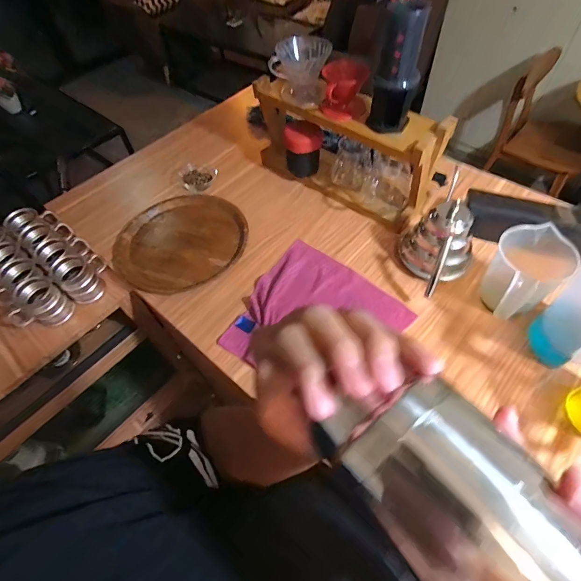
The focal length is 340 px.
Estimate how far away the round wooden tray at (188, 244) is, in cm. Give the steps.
Opposite edges: (112, 267), (245, 218)
Physical size ~ 33.6 cm
Apparent size = sqrt((245 - 112)**2 + (267 - 218)**2) = 142 px
Distance = focal length * physical size / apparent size = 340 * 33.6 / 142 = 80.5 cm
